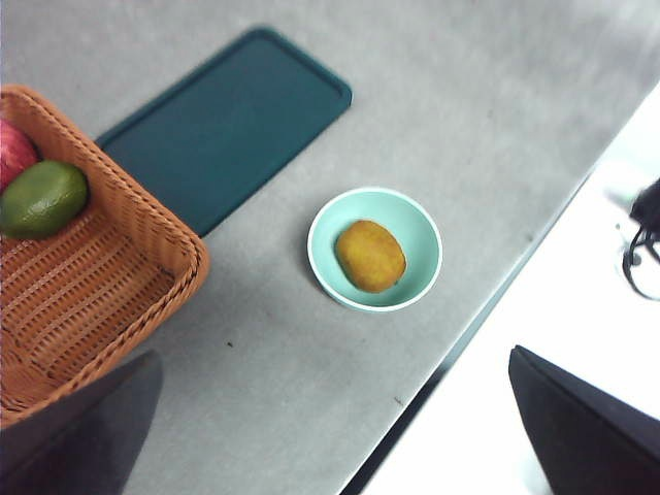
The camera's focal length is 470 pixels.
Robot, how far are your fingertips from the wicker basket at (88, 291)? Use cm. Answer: 37.9 centimetres, roughly.
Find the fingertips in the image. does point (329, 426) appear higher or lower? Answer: In the image, point (329, 426) appears lower than the fingertips.
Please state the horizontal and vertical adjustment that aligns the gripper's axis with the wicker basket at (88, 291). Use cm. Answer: Aligning the claw with the wicker basket at (88, 291) in gripper coordinates takes 22.7 centimetres to the left and 11.5 centimetres down.
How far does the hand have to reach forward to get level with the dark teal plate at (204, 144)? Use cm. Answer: 41.2 centimetres in the pointing direction.
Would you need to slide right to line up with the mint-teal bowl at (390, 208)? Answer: Yep.
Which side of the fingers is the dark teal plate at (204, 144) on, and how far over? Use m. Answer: It's 0.146 metres to the left.
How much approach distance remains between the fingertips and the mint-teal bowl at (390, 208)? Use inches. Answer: 13.4 inches ahead.
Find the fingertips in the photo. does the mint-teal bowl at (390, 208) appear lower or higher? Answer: In the photo, the mint-teal bowl at (390, 208) appears higher than the fingertips.
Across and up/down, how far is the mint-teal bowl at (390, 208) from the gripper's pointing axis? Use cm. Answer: You'd move 5.0 centimetres to the right and 5.3 centimetres down.
